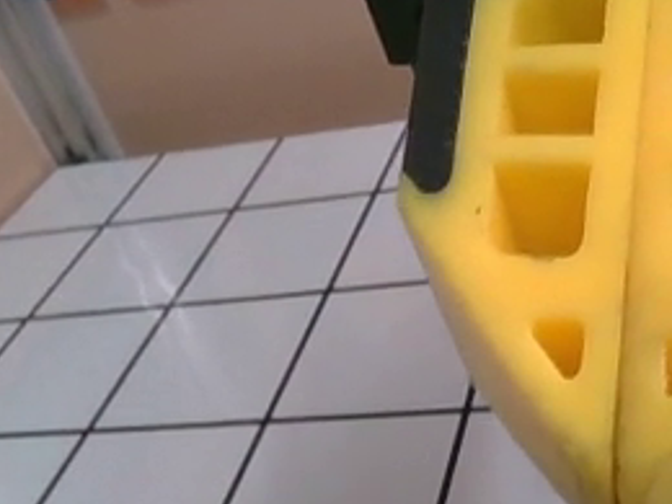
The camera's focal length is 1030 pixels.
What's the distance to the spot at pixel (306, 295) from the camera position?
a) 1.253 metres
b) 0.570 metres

b

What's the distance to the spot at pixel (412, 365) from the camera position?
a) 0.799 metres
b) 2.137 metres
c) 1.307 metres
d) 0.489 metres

d

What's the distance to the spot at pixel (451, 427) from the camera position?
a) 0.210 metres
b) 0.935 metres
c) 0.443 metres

c

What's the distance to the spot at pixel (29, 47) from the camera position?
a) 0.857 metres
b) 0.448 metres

a

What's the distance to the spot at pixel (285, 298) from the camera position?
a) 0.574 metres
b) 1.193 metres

a

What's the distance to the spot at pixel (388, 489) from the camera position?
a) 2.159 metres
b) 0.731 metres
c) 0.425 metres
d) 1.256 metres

c

